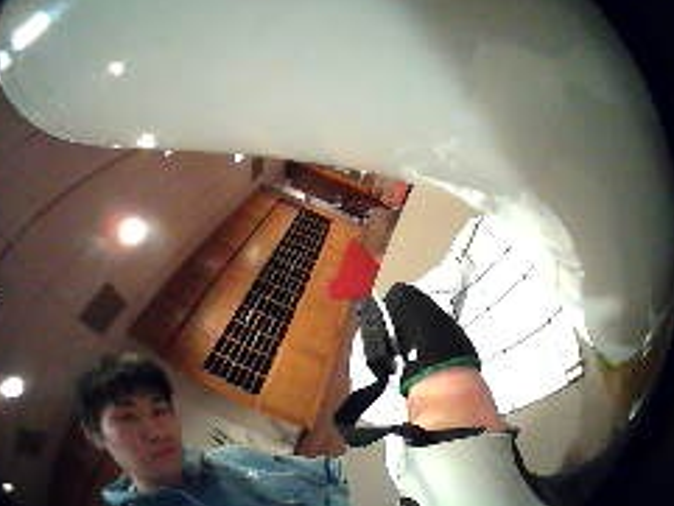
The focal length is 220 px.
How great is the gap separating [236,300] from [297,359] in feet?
4.468

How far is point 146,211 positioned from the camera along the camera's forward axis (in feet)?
6.522

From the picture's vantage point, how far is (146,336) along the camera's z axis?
2.363 m

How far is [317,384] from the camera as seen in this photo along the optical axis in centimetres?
290.4

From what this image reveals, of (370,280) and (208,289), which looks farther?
(208,289)

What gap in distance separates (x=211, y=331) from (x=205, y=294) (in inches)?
24.90

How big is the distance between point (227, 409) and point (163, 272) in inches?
91.52

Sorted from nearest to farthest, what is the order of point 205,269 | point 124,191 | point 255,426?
point 124,191 → point 255,426 → point 205,269

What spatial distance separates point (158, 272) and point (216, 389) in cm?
197.3

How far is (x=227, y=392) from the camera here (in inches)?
95.70

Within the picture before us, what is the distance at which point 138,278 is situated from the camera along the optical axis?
224.0 cm

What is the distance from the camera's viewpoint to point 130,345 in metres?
2.244

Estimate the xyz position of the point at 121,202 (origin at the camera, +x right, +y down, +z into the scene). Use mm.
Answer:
(-2249, -524, 1563)

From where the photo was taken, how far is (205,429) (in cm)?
212.8

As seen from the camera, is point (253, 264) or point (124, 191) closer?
point (124, 191)

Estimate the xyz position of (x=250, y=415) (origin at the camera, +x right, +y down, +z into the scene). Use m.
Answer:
(-1.150, 2.324, 2.456)

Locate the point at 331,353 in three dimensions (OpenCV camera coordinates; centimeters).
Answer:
(-6.1, 159.7, 325.7)

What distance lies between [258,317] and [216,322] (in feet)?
2.204

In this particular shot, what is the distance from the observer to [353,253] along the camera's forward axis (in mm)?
1593

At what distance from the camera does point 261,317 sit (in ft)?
10.744

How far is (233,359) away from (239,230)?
2468 millimetres

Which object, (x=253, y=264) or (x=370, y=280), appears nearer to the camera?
(x=370, y=280)

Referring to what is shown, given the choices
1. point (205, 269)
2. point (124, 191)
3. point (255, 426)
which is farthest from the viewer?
point (205, 269)
